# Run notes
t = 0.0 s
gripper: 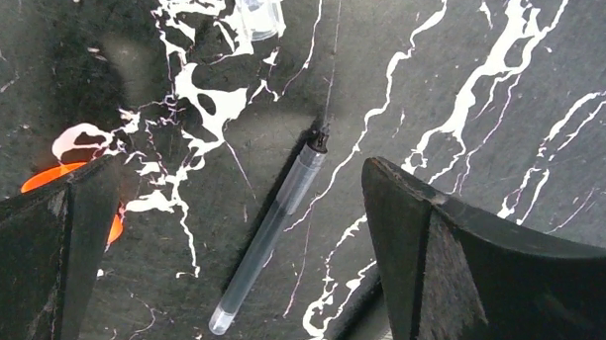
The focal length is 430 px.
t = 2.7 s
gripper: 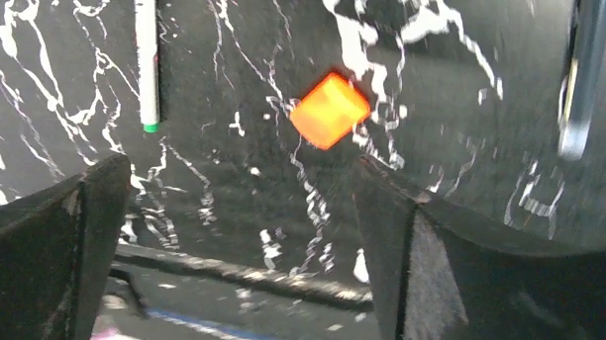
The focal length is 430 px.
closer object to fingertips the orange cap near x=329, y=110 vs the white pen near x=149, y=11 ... orange cap
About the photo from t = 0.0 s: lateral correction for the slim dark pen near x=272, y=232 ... right
